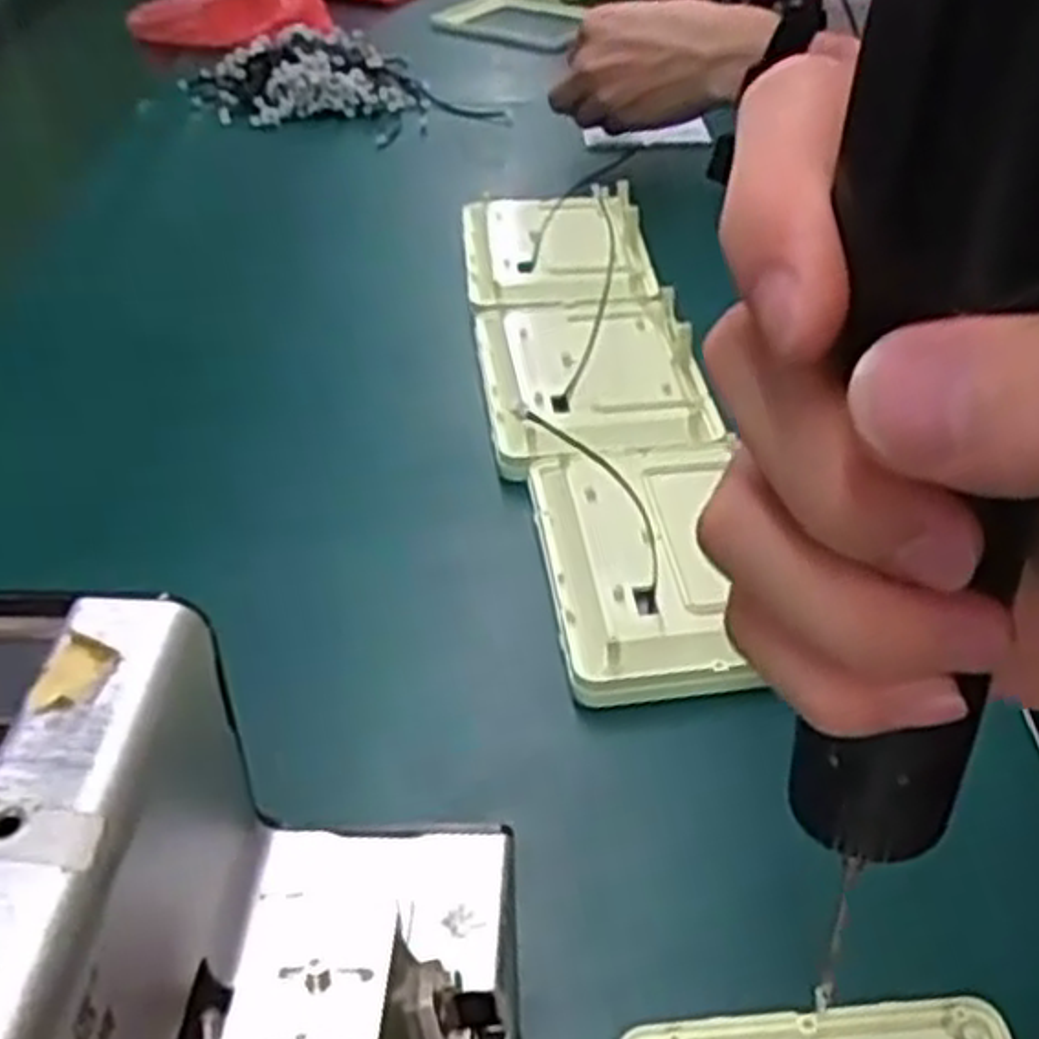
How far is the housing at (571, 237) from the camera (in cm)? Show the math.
Edge pixels: (465, 263), (645, 240)
Actual size ≈ 10.1 cm
Size in the image = √((645 − 465)² + (263 − 240)²) = 181 px
Focal length ≈ 1190 px
Depth = focal length × actual size / size in the image = 1190 × 10.1 / 181 = 66.4 cm
